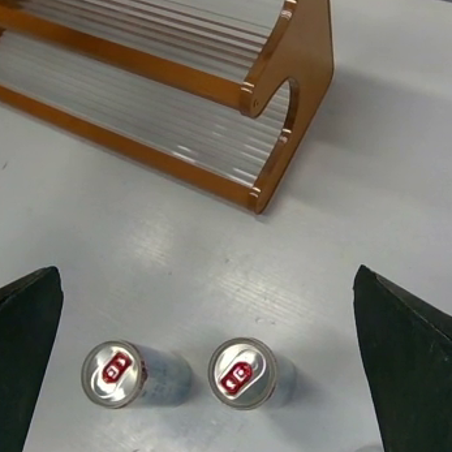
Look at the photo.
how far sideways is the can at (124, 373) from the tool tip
left: 2.8 in
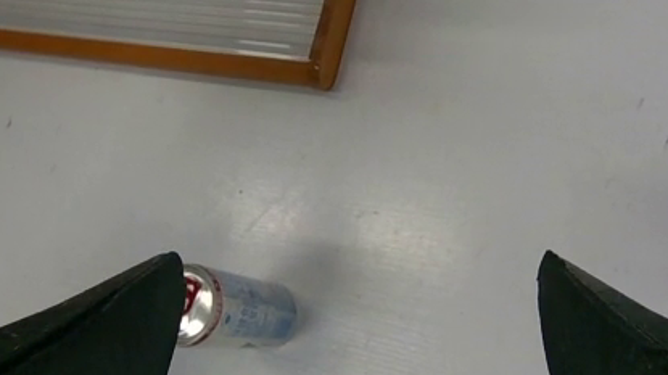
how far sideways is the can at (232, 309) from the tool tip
left: 3.5 in
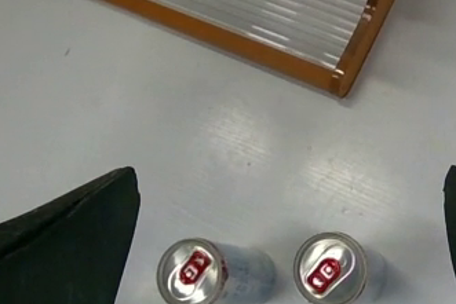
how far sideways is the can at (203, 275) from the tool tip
left: 2.7 in
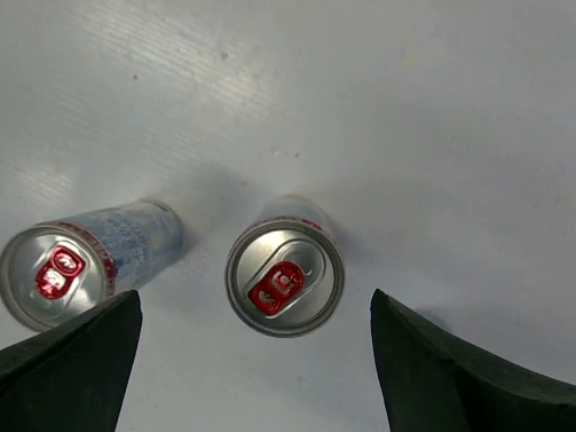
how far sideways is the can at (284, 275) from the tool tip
right: 0.5 in
